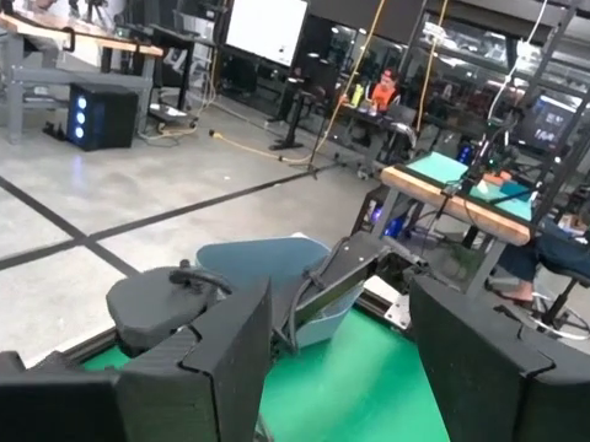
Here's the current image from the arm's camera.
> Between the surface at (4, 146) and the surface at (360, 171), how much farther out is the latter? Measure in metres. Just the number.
1.77
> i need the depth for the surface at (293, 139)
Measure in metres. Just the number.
4.81
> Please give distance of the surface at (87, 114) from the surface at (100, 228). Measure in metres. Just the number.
1.18
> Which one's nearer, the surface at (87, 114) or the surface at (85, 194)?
surface at (85, 194)
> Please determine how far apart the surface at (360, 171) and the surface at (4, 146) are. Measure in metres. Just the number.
3.29
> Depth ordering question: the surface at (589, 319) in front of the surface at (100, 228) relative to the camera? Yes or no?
No
